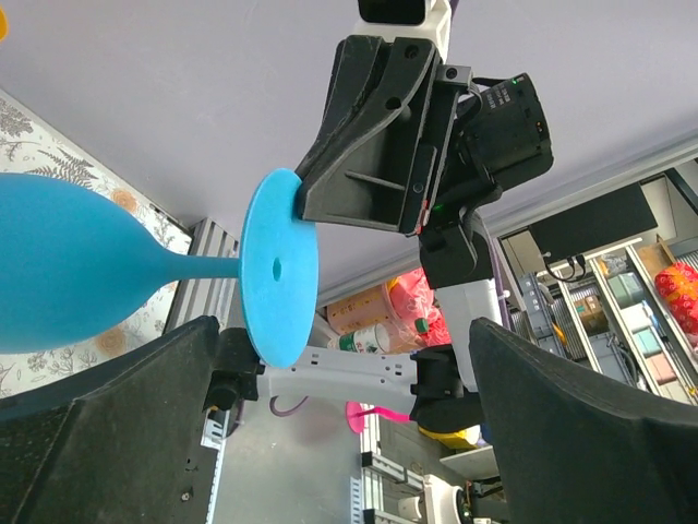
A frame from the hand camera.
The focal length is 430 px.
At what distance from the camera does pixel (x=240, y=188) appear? 28.5 in
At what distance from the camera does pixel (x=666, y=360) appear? 133.7 in
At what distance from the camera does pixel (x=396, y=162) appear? 9.1 in
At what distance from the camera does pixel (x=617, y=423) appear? 2.5 in
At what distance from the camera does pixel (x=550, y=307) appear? 154.8 in
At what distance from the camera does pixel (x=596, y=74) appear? 23.0 in
